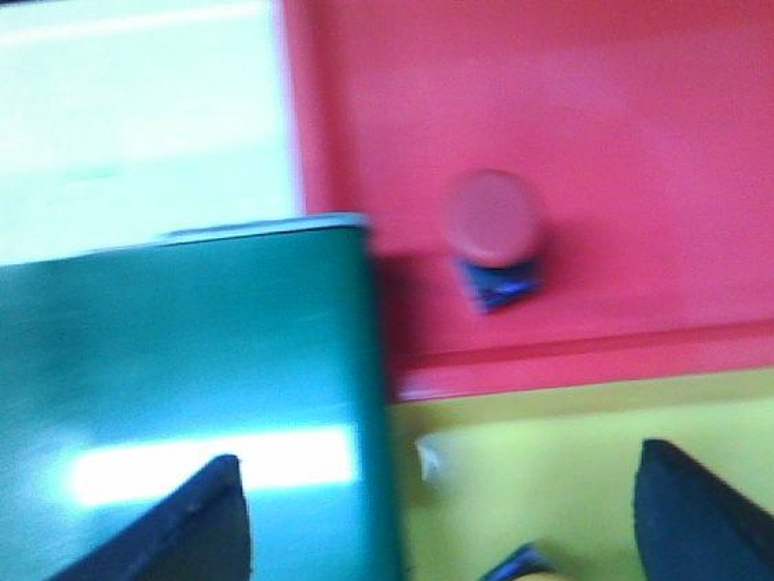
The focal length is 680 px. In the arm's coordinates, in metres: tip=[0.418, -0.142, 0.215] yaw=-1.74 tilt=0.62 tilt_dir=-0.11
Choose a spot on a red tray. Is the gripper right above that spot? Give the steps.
Red tray: at (696, 141)
Where the gripper would land: (471, 497)
Gap right in the image ~ 0.116 m
Gap up in the image ~ 0.169 m
Image right, in the arm's axes = (cos(yaw), sin(yaw)) = (cos(-1.74), sin(-1.74)) = (-0.168, -0.986)
Image up, in the arm's axes = (-sin(yaw), cos(yaw)) = (0.986, -0.168)
Move = gap right * image right + gap up * image up = 0.116 * (-0.168, -0.986) + 0.169 * (0.986, -0.168) = (0.147, -0.143) m
Target = tip + move = (0.418, -0.142) + (0.147, -0.143) = (0.565, -0.285) m
Length of the move = sqrt(0.147**2 + (-0.143)**2) = 0.205 m
Lined up (within 0.02 m)? 0.205 >= 0.02, so no
